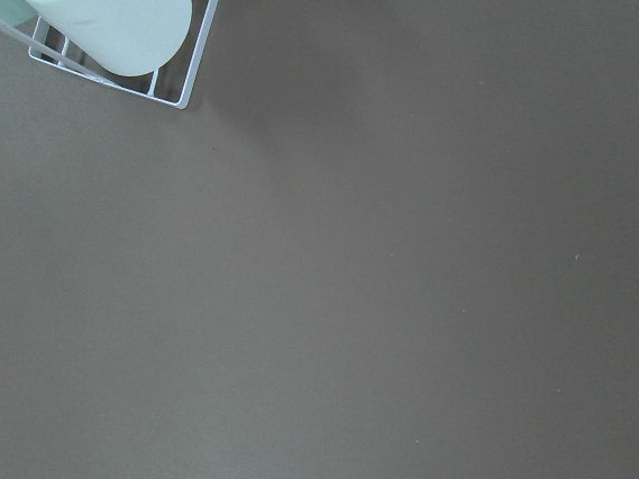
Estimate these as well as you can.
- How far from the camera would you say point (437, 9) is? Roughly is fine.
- ~39 centimeters.
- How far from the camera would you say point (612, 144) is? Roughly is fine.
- ~38 centimeters.
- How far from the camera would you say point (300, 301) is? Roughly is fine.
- ~41 centimeters.
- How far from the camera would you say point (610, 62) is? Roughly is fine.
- ~38 centimeters.
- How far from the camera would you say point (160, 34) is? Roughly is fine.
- ~31 centimeters.
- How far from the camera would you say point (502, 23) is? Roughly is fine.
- ~39 centimeters.
